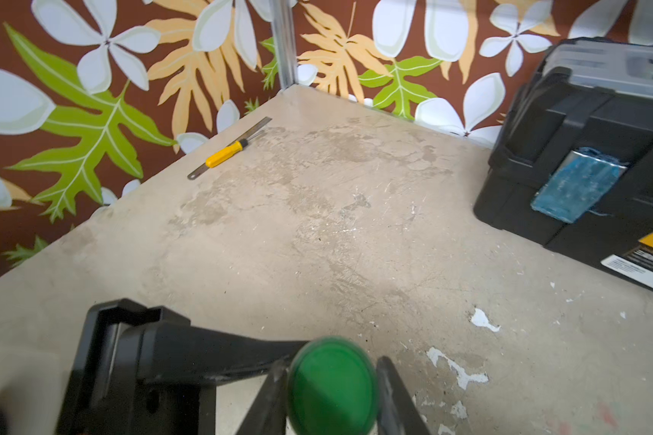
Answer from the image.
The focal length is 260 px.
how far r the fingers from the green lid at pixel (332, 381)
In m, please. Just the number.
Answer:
0.008
